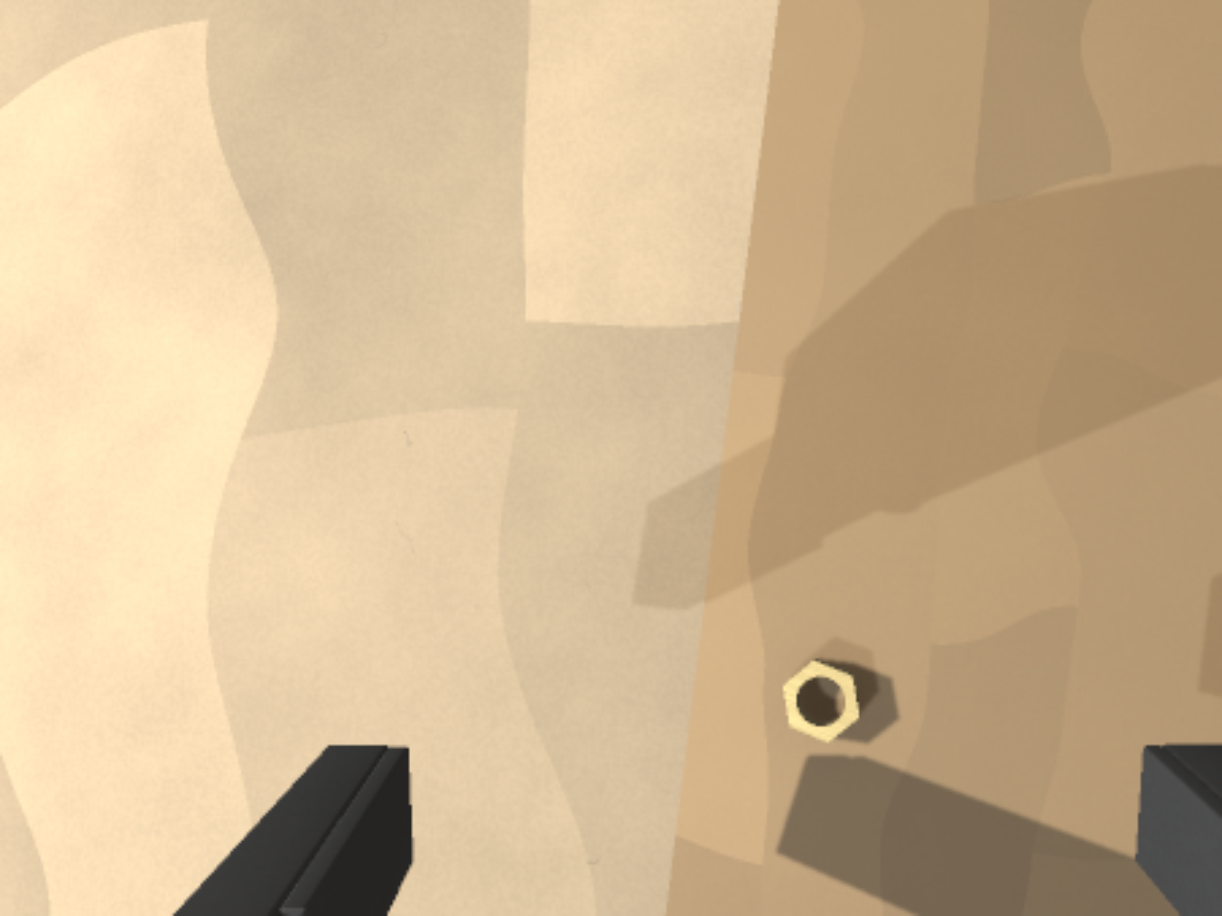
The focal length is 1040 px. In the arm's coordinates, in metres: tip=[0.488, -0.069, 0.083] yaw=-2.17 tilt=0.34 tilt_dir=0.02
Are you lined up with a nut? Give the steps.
Nut: at (806, 719)
Spot straight below the gripper: (803, 754)
Offset right in the image ≈ 0.001 m
Offset up in the image ≈ 0.006 m
Image right, in the arm's axes = (cos(yaw), sin(yaw)) = (cos(-2.17), sin(-2.17)) = (-0.564, -0.826)
Image up, in the arm's axes = (-sin(yaw), cos(yaw)) = (0.826, -0.564)
Move = offset right × image right + offset up × image up = 0.001 × (-0.564, -0.826) + 0.006 × (0.826, -0.564) = (0.004, -0.004) m
Target = tip + move = (0.488, -0.069) + (0.004, -0.004) = (0.492, -0.073) m
Length of the move = √(0.004² + (-0.004)²) = 0.006 m
Lined up (within 0.02 m)? 0.006 < 0.02, so yes
